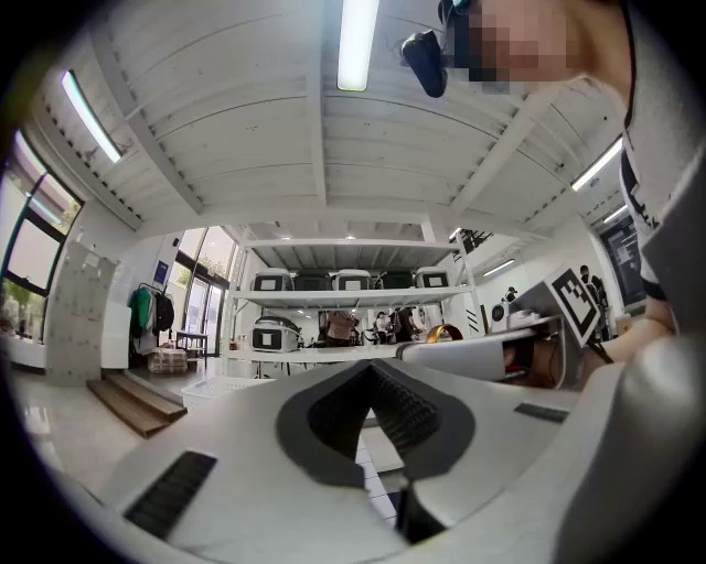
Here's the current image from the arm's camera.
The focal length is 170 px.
the ceiling at (276, 143) range from camera:
1.2 m
pixel (483, 362) depth from viewpoint:
0.1 m
farther from lens, pixel (227, 252) or pixel (481, 328):
pixel (227, 252)
